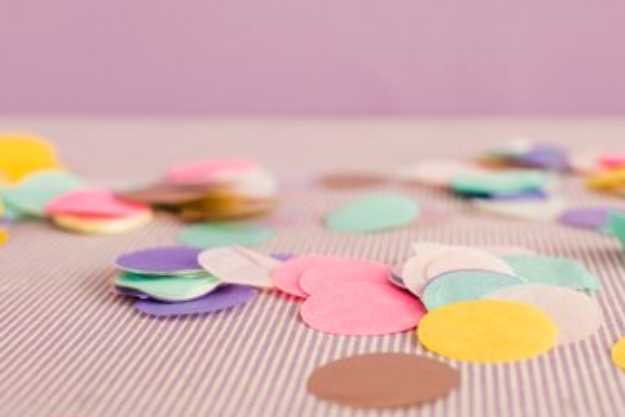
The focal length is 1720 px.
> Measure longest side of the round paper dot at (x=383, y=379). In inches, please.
1.0 in
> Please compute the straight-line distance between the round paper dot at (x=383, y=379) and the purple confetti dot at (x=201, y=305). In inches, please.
2.0 in
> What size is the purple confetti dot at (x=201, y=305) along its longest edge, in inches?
0.9 in
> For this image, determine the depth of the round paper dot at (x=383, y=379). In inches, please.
11.8 in
